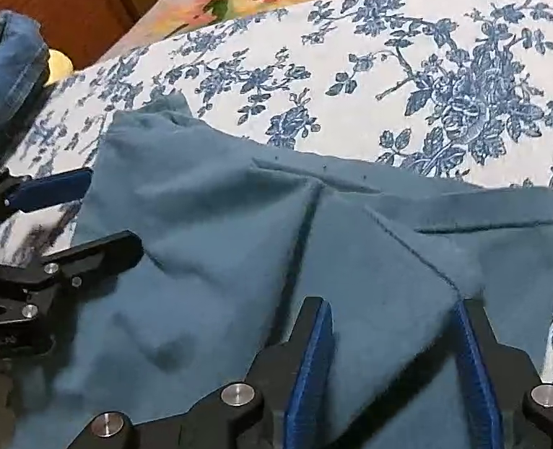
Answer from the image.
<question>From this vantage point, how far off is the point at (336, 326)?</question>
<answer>Roughly 0.132 metres.</answer>
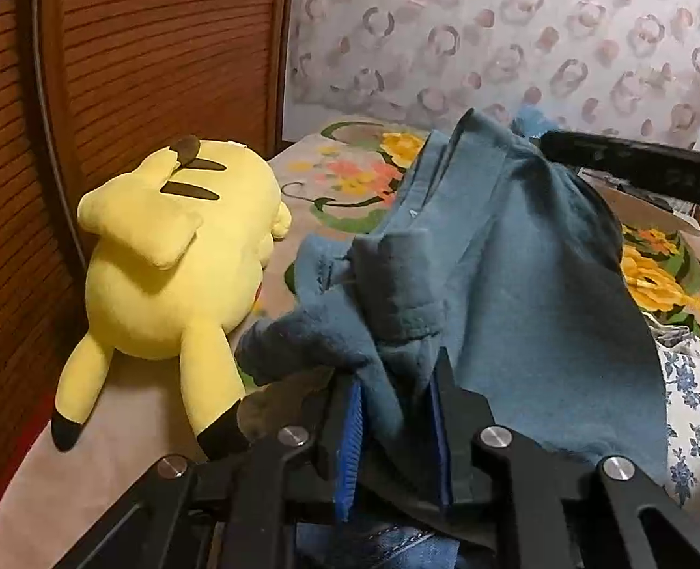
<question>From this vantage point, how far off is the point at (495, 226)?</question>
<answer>Roughly 0.172 metres.</answer>
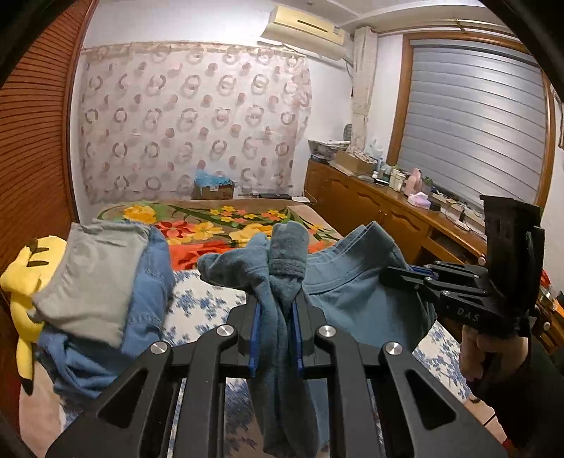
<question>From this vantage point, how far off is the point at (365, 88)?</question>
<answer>Roughly 1.634 metres.</answer>
